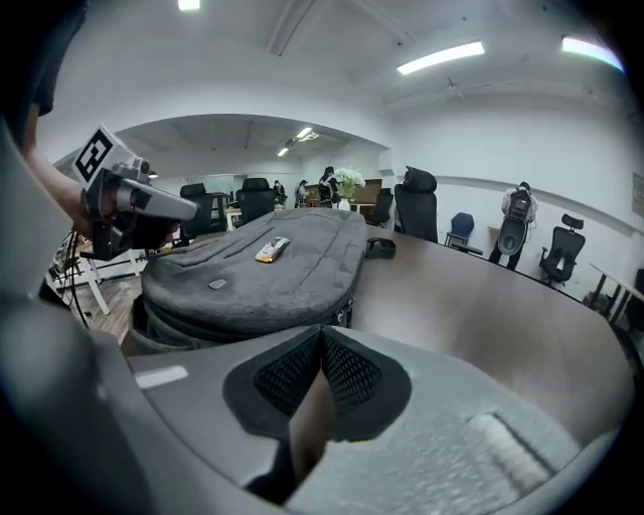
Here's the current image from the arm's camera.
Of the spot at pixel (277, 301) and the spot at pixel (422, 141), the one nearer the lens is the spot at pixel (277, 301).
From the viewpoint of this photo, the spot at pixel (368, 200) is 3.82 metres away.
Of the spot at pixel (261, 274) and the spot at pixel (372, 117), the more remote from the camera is the spot at pixel (372, 117).
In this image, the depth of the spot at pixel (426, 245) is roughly 0.44 metres.
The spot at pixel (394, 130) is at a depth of 2.64 metres.
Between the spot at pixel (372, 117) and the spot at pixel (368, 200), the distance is 1.98 metres.
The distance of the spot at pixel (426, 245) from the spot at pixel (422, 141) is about 3.20 metres.
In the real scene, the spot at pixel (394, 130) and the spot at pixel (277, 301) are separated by 4.02 metres, point to point.
